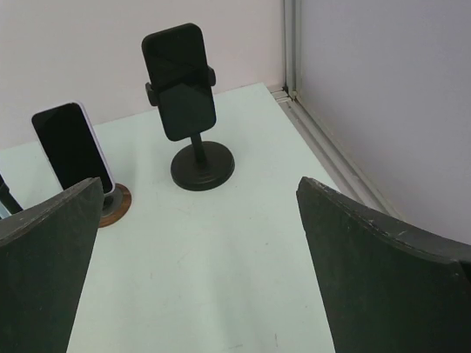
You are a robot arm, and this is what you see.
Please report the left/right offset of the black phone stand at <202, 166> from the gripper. Right 0.3 centimeters.
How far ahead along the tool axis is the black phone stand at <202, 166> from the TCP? 25.8 centimeters.
